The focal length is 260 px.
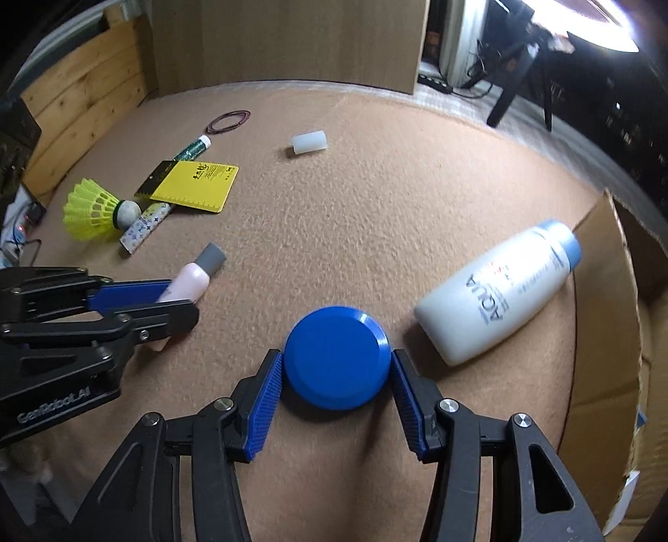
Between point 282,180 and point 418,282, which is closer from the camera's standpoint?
point 418,282

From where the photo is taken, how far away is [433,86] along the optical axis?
291mm

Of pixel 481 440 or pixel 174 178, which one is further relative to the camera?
pixel 174 178

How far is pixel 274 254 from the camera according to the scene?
0.503ft

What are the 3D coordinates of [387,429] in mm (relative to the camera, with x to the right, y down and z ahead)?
(26, 69, 108)

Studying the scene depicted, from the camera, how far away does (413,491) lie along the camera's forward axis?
0.301 feet

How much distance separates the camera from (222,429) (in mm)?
66

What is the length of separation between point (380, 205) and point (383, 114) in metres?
0.150

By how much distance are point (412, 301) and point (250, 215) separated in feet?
0.399

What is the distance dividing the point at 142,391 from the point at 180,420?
0.263 ft

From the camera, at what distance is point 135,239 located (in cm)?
15.5

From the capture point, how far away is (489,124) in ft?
0.788

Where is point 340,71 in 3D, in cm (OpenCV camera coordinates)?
(1.0, -31.5, 27.7)

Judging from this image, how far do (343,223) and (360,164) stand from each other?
67 mm

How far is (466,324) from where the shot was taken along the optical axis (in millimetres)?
106

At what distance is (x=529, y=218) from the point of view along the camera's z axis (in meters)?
0.166

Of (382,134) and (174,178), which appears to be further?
(382,134)

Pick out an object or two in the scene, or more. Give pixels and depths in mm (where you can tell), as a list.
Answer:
- white AQUA bottle (500, 292): 109 mm
- round blue lid (337, 359): 107 mm
- cardboard box (613, 334)
